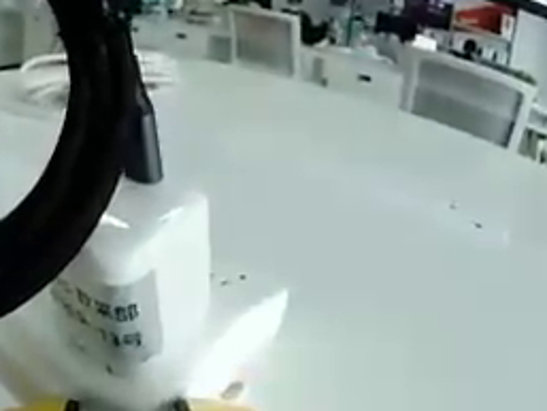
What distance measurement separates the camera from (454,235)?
36.9 cm

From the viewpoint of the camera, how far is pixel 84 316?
0.341 feet

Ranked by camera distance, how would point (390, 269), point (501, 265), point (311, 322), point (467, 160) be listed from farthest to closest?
point (467, 160) > point (501, 265) > point (390, 269) > point (311, 322)

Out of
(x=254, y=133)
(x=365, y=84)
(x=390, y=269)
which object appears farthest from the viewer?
(x=365, y=84)

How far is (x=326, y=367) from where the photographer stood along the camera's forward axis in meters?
0.194

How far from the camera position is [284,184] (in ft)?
1.260

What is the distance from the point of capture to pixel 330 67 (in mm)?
2380

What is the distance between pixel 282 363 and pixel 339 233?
0.482 feet

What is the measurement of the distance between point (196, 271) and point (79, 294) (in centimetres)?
3.3

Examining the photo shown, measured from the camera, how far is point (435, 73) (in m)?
1.421

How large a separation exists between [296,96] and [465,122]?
0.903 m

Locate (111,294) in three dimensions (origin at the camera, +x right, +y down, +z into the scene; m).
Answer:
(-0.036, 0.021, 0.097)

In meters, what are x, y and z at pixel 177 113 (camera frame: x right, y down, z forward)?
(-0.113, -0.111, 0.531)

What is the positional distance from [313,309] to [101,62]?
0.594ft

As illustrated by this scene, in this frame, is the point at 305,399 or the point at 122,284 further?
the point at 305,399

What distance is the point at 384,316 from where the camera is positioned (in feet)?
0.793

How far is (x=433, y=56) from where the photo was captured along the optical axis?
1.402 meters

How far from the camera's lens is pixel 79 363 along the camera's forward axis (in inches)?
4.82

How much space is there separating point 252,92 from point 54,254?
695 millimetres

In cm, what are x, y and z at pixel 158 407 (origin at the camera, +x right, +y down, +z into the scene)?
(-3.1, 6.1, 12.3)

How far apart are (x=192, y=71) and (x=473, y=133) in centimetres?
104.0

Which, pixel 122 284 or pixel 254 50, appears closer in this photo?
pixel 122 284

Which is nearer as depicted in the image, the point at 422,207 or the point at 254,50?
the point at 422,207
